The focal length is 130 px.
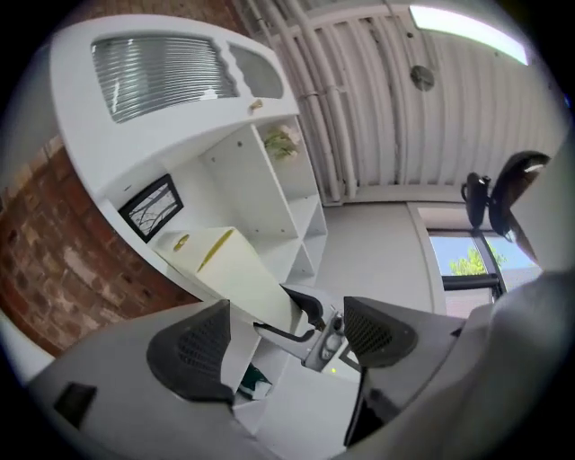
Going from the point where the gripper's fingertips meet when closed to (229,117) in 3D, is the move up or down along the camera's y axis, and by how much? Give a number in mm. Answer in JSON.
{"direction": "up", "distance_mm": 264}

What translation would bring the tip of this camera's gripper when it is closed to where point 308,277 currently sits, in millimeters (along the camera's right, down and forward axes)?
(99, 194, 576)

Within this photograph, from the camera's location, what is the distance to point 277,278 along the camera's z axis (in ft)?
1.341

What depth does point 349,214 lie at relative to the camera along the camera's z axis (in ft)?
4.702

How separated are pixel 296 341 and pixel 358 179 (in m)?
1.758

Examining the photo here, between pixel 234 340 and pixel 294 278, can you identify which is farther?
pixel 294 278

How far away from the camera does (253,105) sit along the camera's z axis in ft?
0.782

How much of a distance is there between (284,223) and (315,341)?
37.1cm

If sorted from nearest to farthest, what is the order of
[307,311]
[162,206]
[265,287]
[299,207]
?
1. [265,287]
2. [307,311]
3. [162,206]
4. [299,207]

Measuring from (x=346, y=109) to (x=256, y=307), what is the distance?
1679mm

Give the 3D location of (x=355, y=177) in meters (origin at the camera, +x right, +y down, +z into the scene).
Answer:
(0.812, -0.636, 1.488)

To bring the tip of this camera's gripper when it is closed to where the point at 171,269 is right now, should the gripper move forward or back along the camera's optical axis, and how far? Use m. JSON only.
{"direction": "forward", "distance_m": 0.041}

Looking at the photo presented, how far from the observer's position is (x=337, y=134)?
3.079 feet

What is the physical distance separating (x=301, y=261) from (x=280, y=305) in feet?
1.440

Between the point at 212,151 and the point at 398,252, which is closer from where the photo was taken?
the point at 212,151

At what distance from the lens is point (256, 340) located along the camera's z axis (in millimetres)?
298

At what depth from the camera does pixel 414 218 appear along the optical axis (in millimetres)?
1047

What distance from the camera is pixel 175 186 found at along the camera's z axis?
32.2cm

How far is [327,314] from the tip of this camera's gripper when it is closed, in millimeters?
135

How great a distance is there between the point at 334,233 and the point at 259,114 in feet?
3.943

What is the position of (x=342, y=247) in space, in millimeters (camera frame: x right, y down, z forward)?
(480, 155, 1143)

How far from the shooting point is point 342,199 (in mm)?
1444

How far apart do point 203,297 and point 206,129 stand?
0.272 meters

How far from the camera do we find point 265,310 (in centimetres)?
17.1

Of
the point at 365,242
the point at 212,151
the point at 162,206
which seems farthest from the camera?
the point at 365,242

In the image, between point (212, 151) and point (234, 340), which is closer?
point (234, 340)

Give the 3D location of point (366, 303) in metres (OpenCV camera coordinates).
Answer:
(0.043, 0.041, 0.064)
